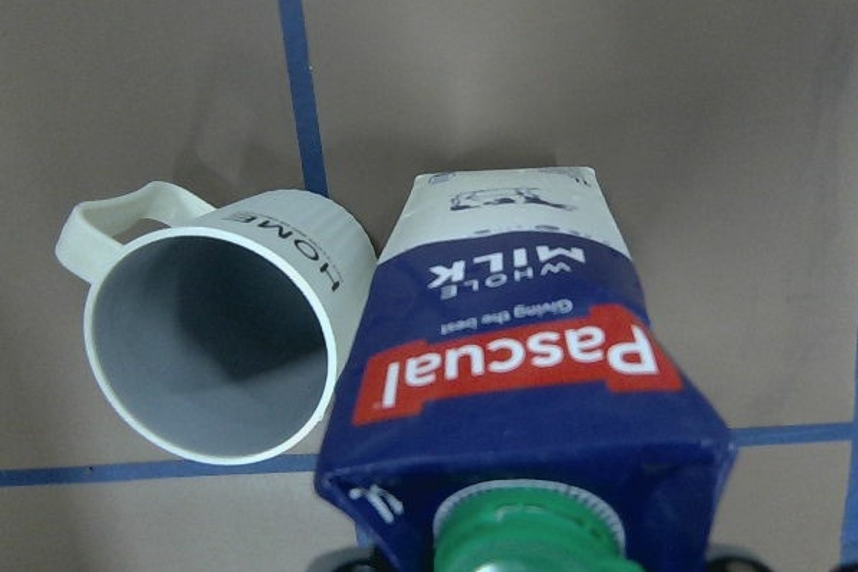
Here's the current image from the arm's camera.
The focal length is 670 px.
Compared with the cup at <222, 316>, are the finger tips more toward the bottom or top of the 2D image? The finger tips are closer to the bottom edge than the cup at <222, 316>.
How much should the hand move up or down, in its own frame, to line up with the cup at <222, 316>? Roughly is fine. The up/down move of the end effector in its own frame that lines it up with the cup at <222, 316> is 1 inch up.
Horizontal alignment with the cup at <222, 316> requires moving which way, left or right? The side of the gripper that the cup at <222, 316> is on is the left.
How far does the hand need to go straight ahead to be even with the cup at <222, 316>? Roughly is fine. The cup at <222, 316> lies ahead of the gripper tips, along the gripper axis, by 5 inches.
